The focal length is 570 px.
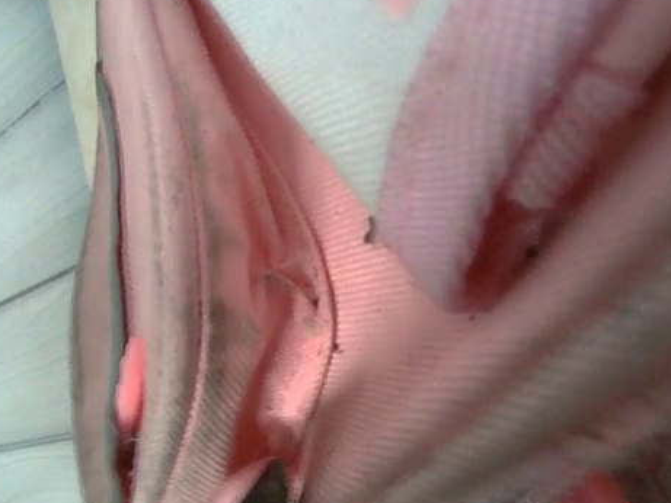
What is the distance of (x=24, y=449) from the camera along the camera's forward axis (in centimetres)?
70.4

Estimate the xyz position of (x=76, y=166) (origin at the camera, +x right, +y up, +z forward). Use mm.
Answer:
(-331, 108, 741)

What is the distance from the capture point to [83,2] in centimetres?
53.8

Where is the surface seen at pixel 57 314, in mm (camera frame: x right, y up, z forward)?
(-353, -81, 727)

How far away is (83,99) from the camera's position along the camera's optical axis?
0.62 meters

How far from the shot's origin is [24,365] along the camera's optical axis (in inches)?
28.03

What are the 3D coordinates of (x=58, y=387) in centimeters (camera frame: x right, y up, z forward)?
(-35.1, -17.3, 72.3)

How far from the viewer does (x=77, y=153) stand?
0.74 m

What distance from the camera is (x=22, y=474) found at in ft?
2.30

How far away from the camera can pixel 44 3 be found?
744mm

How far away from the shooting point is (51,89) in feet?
2.43

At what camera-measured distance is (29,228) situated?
0.72 meters
